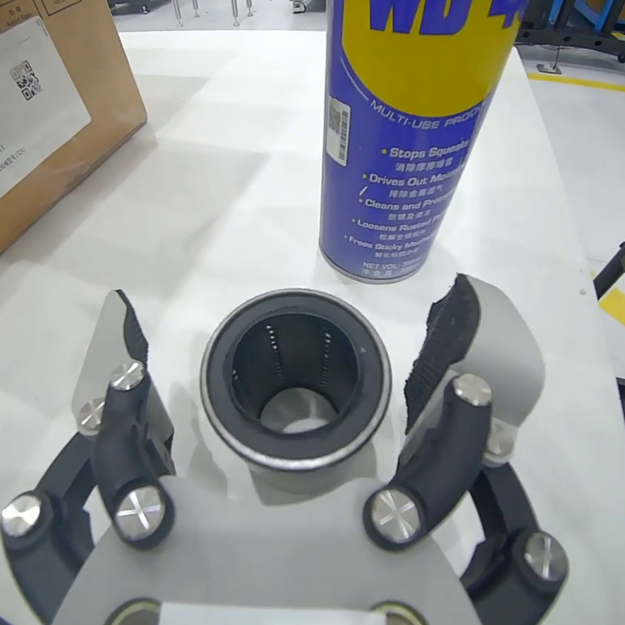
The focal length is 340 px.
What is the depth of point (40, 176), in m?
0.239
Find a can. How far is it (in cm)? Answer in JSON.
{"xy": [408, 133], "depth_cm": 11.8}
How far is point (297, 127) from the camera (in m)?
0.297
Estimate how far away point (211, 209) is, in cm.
24.0
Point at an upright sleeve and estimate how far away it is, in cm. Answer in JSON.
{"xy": [296, 383], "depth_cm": 15.4}
